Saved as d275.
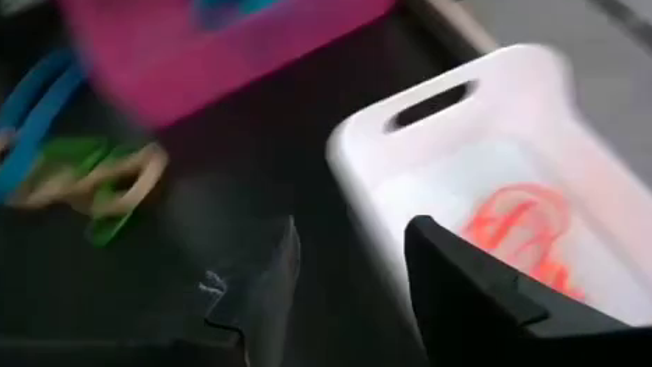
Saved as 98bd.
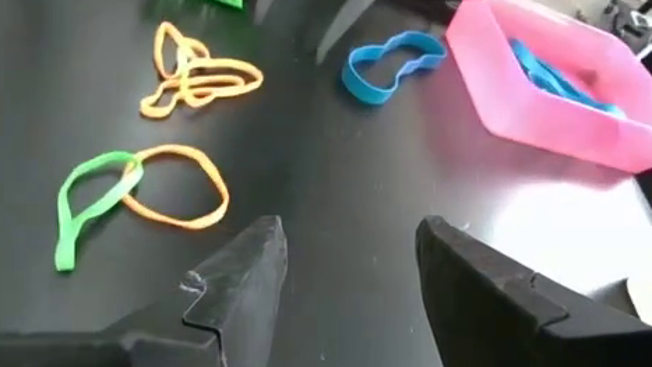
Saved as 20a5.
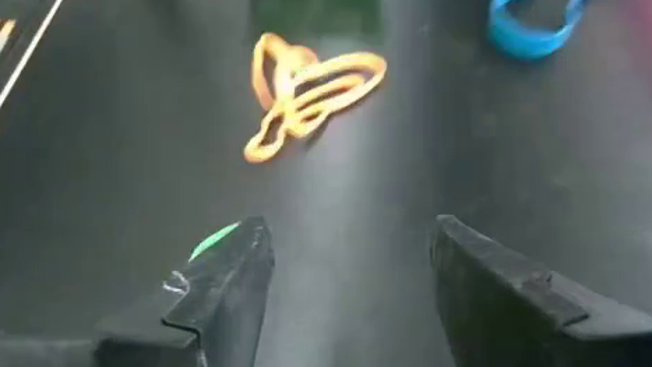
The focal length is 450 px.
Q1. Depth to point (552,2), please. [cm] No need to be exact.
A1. 31 cm

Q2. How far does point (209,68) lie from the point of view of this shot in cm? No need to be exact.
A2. 30 cm

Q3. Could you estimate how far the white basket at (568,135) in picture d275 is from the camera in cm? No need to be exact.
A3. 26 cm

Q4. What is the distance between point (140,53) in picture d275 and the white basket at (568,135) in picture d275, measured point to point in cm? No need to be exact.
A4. 34 cm

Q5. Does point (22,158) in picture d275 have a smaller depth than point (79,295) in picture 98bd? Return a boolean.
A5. false

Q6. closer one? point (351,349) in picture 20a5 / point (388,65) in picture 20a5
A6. point (351,349) in picture 20a5

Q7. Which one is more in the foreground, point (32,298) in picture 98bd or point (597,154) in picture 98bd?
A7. point (32,298) in picture 98bd

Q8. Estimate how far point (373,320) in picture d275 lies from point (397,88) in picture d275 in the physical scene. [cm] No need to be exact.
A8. 18 cm

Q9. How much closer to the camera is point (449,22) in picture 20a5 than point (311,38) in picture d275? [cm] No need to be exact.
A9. 5 cm

